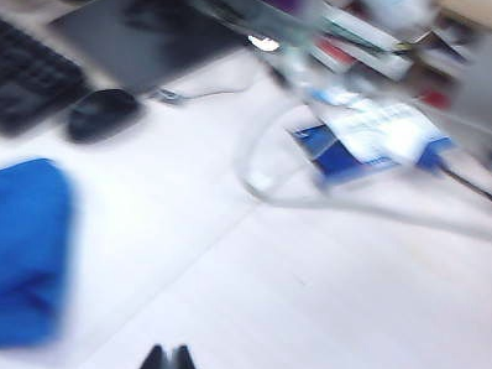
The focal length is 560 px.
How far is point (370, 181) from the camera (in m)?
0.68
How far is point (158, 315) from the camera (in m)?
0.54
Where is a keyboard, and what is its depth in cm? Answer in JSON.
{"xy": [11, 78], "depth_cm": 72.6}
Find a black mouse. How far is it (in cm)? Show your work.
Pixel: (103, 113)
Edge pixels: (68, 130), (134, 97)
Apparent size = √((134 - 68)² + (130 - 97)²) = 74 px
True size ≈ 9.6 cm
Depth = focal length × true size / apparent size = 560 × 9.6 / 74 = 72.6 cm
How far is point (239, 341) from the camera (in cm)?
52.3
